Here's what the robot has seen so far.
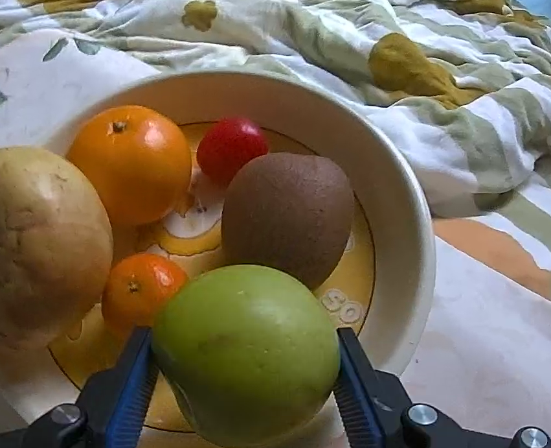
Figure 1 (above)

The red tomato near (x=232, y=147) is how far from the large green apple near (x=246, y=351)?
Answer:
about 11.8 cm
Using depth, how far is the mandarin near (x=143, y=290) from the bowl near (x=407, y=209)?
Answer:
about 11.1 cm
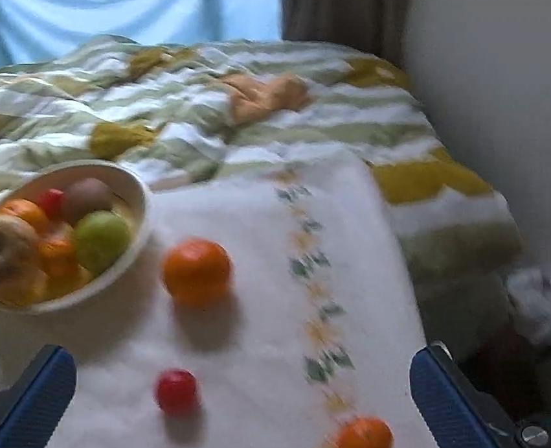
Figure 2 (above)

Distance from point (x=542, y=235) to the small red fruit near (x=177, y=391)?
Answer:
about 77.9 cm
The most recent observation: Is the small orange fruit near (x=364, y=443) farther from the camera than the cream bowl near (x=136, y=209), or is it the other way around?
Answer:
the cream bowl
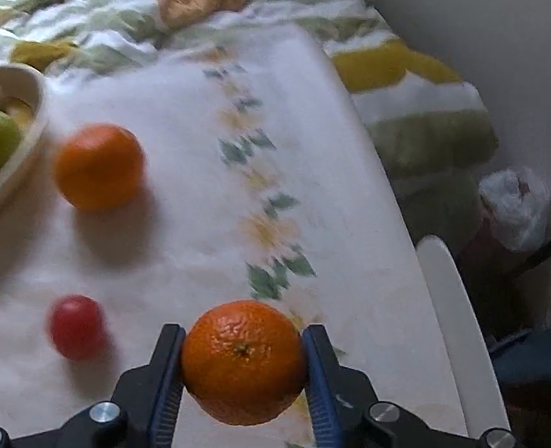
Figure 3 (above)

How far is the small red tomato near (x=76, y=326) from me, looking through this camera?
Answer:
about 17.0 cm
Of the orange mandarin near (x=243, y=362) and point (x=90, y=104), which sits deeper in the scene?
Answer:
point (x=90, y=104)
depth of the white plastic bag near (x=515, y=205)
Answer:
about 61.8 cm
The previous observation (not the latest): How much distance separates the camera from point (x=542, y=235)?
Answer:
about 69.8 cm
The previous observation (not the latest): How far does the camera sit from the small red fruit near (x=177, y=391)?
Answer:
about 24.4 cm
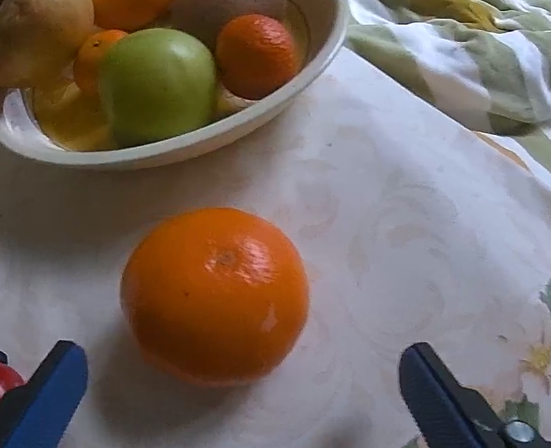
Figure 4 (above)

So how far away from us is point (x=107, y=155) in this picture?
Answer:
about 13.5 cm
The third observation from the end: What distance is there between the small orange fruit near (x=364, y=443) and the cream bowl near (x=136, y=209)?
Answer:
about 29.8 cm
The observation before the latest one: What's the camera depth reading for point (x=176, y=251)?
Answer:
about 22.4 cm
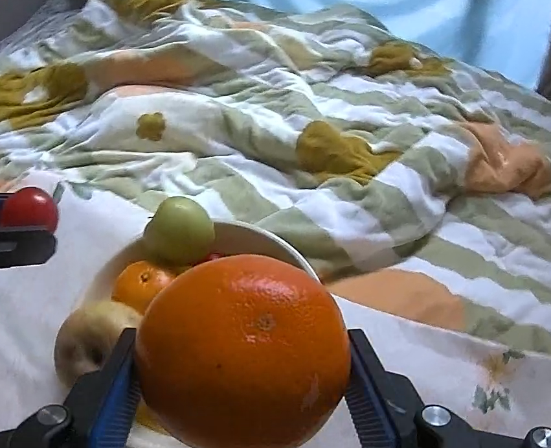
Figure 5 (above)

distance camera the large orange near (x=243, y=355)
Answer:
about 8.6 cm
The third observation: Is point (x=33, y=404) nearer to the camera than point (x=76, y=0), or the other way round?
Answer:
point (x=33, y=404)
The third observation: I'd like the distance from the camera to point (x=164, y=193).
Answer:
about 24.7 cm
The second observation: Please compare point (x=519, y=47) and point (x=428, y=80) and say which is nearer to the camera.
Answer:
point (x=519, y=47)
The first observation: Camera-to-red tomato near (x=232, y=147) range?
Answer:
about 18.6 cm
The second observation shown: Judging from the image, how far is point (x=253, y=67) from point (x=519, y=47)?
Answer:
about 72.0 cm
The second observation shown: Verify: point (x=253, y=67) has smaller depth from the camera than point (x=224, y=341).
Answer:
nope
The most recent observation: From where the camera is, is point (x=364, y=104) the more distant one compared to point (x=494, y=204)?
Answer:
yep
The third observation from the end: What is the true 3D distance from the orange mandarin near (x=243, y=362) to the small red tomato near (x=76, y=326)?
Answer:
about 11.8 cm
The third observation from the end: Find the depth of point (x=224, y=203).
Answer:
about 24.6 cm
